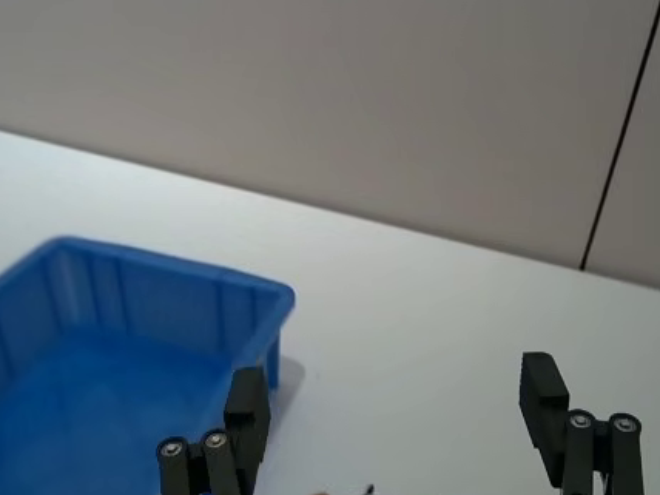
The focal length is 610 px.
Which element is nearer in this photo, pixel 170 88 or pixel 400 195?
pixel 400 195

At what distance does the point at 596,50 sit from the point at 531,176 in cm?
12.0

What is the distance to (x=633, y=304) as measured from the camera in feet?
1.64

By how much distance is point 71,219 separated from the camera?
1.900 feet

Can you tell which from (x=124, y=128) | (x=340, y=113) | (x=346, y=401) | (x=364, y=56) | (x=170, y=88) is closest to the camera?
(x=346, y=401)

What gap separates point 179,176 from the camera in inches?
25.68

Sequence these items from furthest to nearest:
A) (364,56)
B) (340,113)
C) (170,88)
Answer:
(170,88), (340,113), (364,56)

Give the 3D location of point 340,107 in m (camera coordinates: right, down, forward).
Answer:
(0.010, -0.132, 0.568)

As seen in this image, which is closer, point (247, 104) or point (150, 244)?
point (150, 244)

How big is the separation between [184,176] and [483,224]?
0.32 metres

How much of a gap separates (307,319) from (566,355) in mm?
200

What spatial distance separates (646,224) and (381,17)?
0.956ft

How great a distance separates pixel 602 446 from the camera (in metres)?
0.14

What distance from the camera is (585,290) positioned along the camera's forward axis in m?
0.51

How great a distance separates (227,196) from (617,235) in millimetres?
376

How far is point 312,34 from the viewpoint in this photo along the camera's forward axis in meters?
0.54

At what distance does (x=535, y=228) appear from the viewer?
0.55 meters

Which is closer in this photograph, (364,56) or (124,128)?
(364,56)

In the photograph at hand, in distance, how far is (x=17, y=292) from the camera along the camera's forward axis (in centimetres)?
39.6

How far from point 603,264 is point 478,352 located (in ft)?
0.58

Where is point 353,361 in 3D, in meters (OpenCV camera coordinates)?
(0.018, 0.082, 0.442)

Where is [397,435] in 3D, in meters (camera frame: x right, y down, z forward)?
(0.043, 0.119, 0.387)

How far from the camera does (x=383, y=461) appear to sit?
1.215ft
